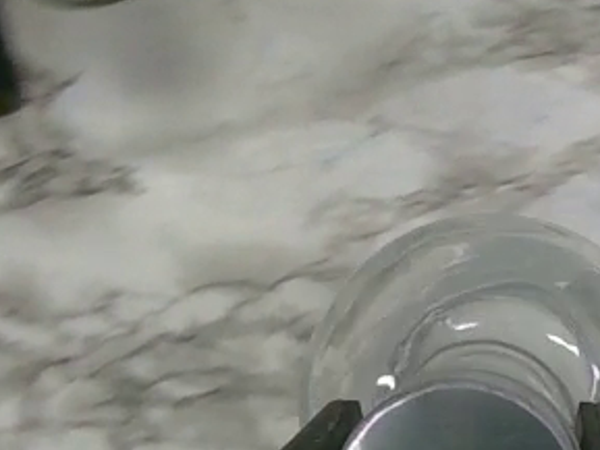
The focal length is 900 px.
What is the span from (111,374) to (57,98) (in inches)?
4.67

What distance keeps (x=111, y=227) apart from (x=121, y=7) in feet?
0.302

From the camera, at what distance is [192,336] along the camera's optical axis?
0.385 m

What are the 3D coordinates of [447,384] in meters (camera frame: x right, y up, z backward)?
(0.020, -0.021, -0.118)

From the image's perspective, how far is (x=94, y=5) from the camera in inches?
16.29

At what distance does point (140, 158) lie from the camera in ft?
1.313

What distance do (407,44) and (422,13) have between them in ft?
0.044

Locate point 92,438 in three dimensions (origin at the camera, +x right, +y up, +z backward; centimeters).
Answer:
(-8.4, -9.0, -39.6)

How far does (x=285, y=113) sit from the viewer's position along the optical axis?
380 millimetres

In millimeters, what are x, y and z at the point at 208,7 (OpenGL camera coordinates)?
(-34, 88, -396)

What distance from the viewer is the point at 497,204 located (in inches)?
13.59

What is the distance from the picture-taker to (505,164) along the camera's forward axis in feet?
1.133

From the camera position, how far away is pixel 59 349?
405 millimetres

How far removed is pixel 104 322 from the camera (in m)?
0.399

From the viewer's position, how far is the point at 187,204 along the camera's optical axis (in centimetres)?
39.1
